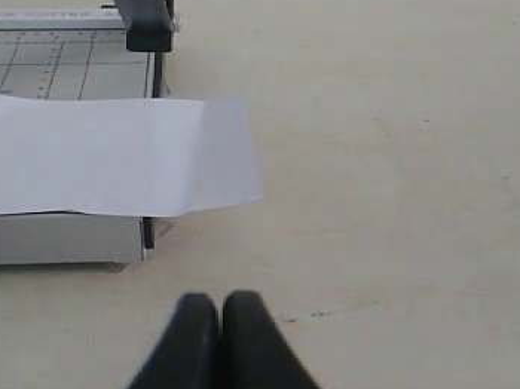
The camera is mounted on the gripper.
Query: What lateral offset do the fingertips have to make up to be aligned with the paper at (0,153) in metres?
Result: left: 0.116m
Query: Along the tool's pointing axis, how far past the tip is the paper in metres?
Result: 0.274m
